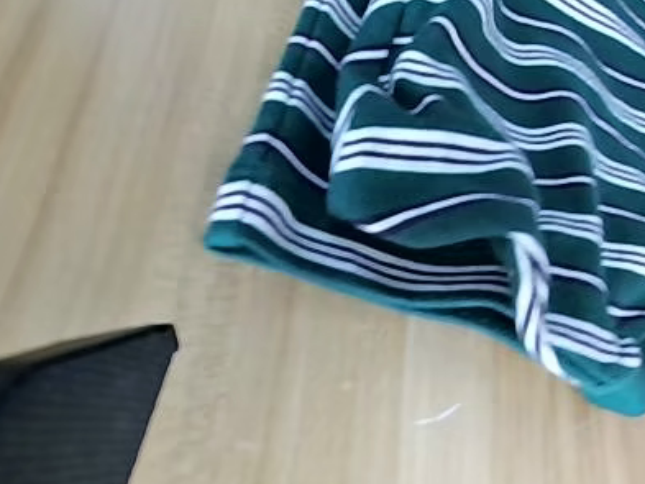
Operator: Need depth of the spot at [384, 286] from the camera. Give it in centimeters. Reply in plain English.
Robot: Looks like 16.5 cm.
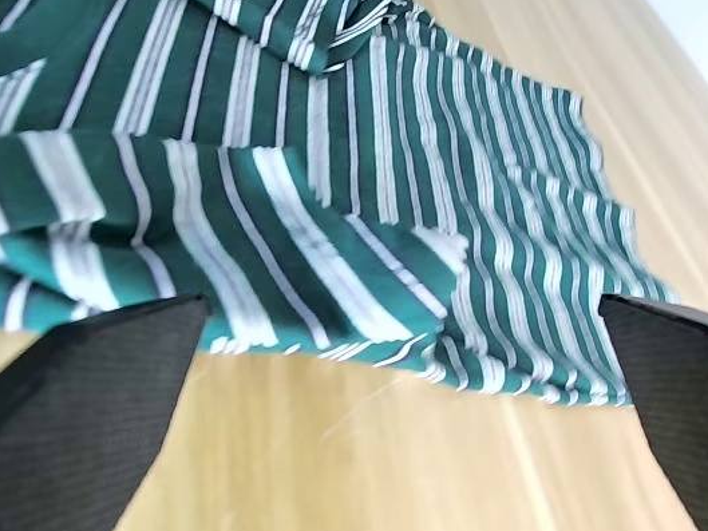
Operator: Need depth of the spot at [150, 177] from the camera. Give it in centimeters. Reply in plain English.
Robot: Looks like 17.2 cm.
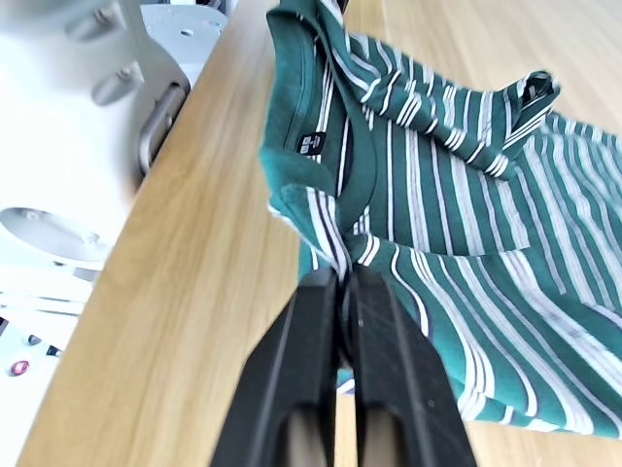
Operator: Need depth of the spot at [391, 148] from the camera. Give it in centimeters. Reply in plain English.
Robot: Looks like 21.8 cm.
